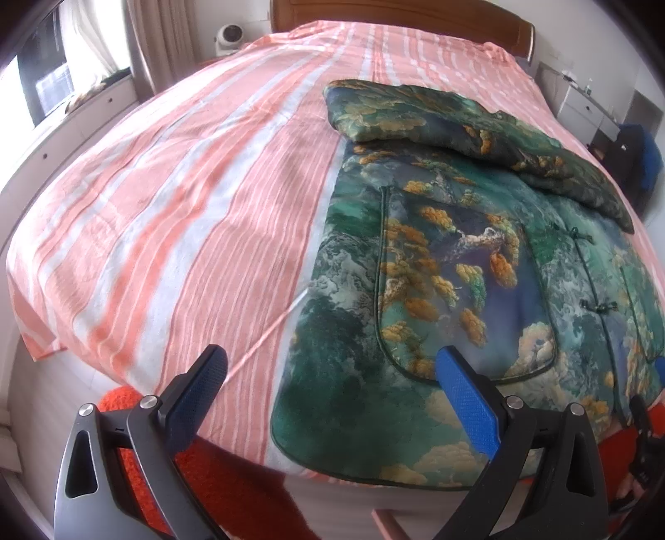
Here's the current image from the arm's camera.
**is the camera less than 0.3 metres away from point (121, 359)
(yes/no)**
yes

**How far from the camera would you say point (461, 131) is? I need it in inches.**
The depth is 8.4 inches.

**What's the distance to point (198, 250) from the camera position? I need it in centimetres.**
Around 18.3 centimetres.

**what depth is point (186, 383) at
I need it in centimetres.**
It's about 7.7 centimetres away.

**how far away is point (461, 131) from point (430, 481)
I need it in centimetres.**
Around 29.5 centimetres.

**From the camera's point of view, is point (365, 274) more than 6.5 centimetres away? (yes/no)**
yes

